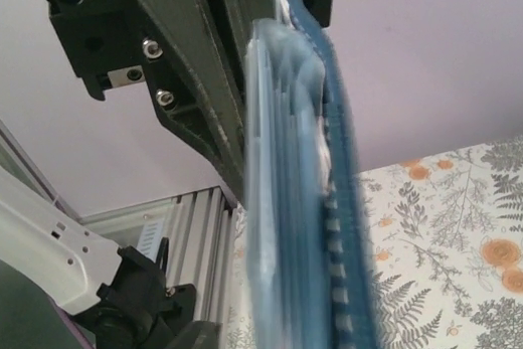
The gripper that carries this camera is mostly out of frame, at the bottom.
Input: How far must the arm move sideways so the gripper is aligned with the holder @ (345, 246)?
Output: right 0.011 m
